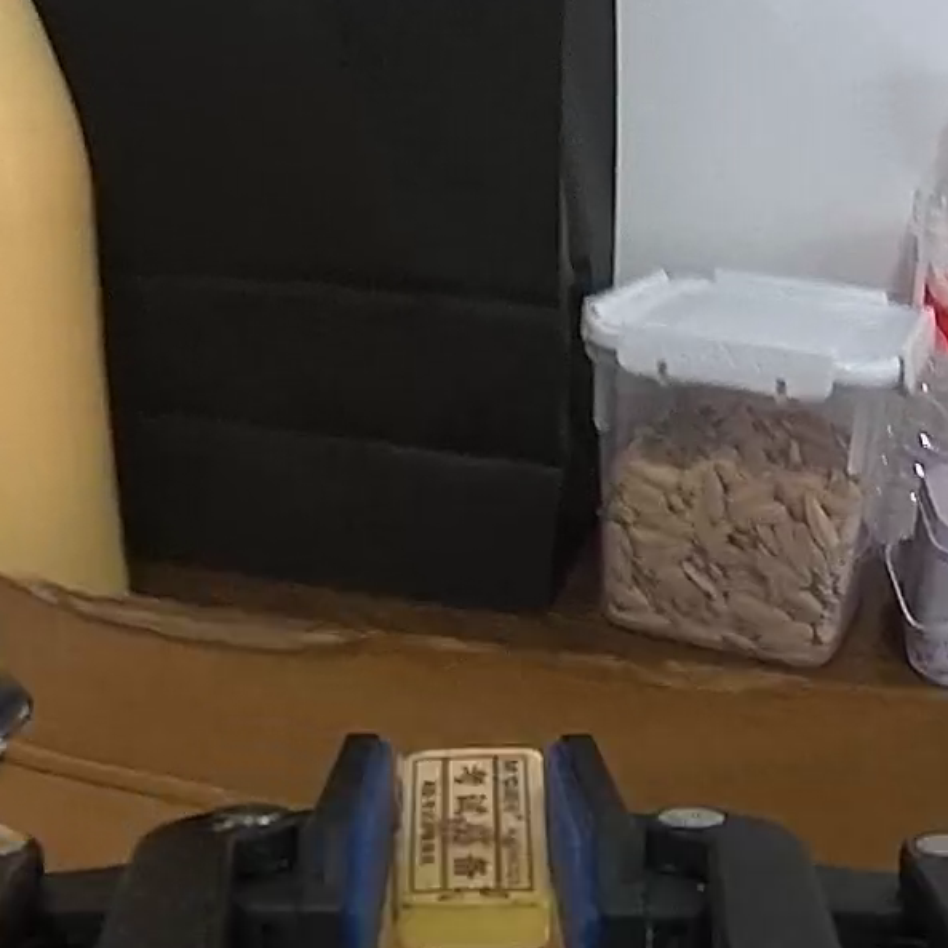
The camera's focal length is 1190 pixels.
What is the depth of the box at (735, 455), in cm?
44.0
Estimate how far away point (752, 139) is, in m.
0.507
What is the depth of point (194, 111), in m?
0.464
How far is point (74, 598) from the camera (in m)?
0.336
